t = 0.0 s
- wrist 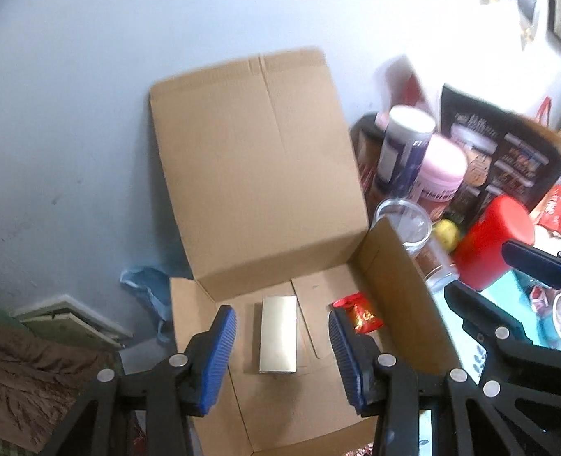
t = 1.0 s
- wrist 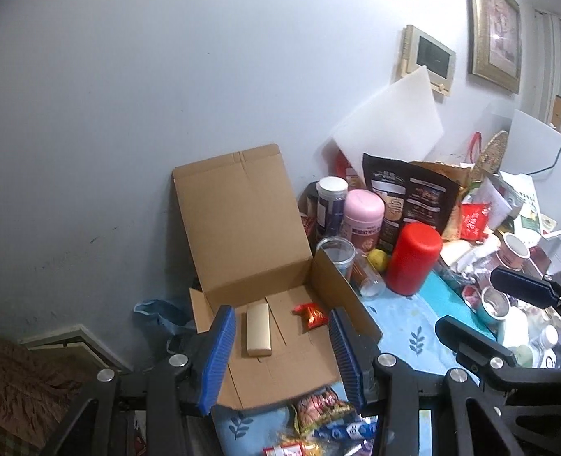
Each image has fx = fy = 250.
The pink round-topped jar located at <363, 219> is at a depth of 539 millimetres.
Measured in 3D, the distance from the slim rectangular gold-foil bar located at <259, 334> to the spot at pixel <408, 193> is 436 millimetres.
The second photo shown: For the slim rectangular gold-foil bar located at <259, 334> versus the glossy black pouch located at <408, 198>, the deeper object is the glossy black pouch.
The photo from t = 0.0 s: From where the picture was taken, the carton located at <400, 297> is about 275 millimetres away.
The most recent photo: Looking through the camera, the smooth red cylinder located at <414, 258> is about 458 millimetres away.
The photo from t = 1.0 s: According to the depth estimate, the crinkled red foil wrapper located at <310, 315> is 461 millimetres from the camera.
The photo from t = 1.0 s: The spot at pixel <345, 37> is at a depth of 409 millimetres.
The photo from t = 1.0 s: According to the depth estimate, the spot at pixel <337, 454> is 268 millimetres from the camera.
